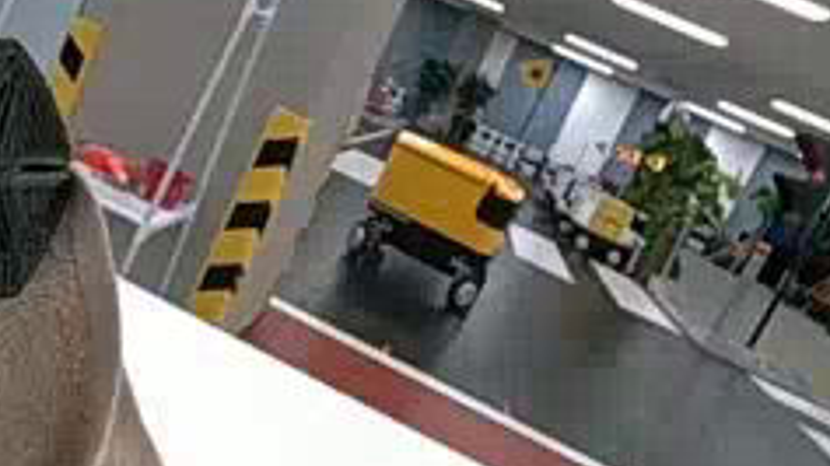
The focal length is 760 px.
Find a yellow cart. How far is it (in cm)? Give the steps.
Pixel: (443, 201)
Opposite edges: (372, 191), (499, 250)
Size in pixels = sqrt((499 - 372)^2 + (250 - 191)^2) = 140 px
True size ≈ 72.0 cm
Distance from the camera = focal length * true size / size in pixels = 760 * 72.0 / 140 = 390.9 cm
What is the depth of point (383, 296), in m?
3.805
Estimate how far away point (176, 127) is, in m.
2.048
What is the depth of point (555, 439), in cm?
292.9
